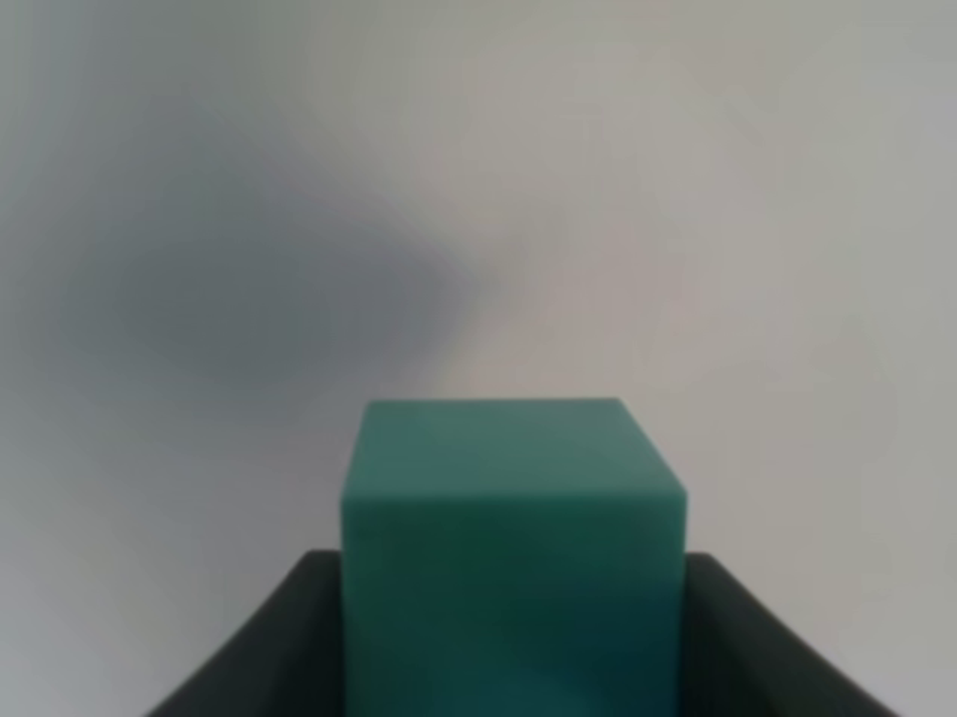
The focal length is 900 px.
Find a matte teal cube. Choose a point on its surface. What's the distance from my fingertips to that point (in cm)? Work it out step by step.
Where the fingertips would meet: at (511, 584), depth ~ 12.4 cm
Matte teal cube: at (513, 529), depth ~ 11.0 cm
Forward = object depth - fingertip depth = 11.0 - 12.4 = -1.4 cm
Right of the fingertips ~ 0.0 cm
Down from the fingertips ~ -1.0 cm
Distance = sqrt(forward**2 + right**2 + down**2) = sqrt((-1.4)**2 + 0.0**2 + (-1.0)**2) = 1.7 cm
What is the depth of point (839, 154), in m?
0.243
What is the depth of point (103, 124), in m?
0.212
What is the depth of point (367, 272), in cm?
23.1
